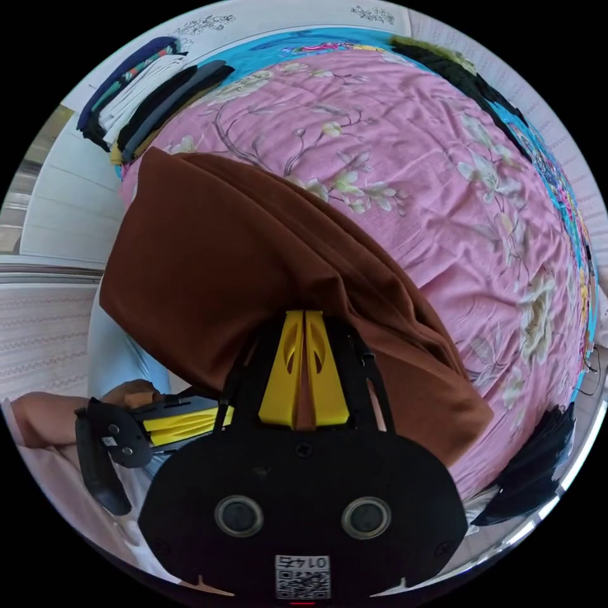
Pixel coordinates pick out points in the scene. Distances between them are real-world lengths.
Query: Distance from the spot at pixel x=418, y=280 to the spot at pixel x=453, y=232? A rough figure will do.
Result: 96 millimetres.
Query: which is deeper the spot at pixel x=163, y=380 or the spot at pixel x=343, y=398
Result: The spot at pixel x=163, y=380.
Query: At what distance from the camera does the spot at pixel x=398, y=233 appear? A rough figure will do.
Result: 177 millimetres.
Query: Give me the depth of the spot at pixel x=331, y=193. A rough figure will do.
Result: 180 millimetres.
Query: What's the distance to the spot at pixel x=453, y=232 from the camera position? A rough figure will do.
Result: 173 millimetres.
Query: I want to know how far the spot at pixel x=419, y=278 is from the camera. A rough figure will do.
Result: 180 millimetres.
